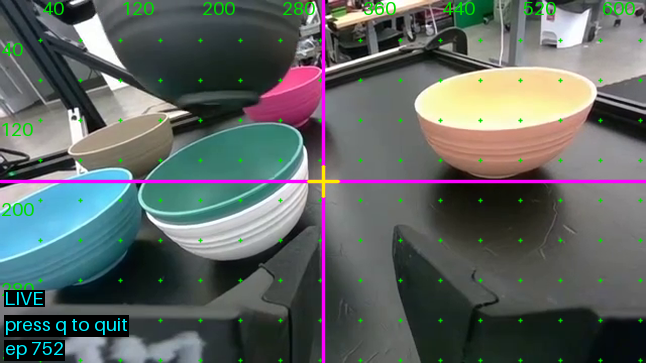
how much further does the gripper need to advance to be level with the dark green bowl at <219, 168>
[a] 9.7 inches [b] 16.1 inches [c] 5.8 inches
a
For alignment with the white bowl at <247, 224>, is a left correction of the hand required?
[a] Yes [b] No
a
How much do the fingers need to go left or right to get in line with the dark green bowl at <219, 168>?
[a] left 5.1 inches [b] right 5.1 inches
a
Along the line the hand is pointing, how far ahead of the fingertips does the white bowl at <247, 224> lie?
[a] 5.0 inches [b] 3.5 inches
a
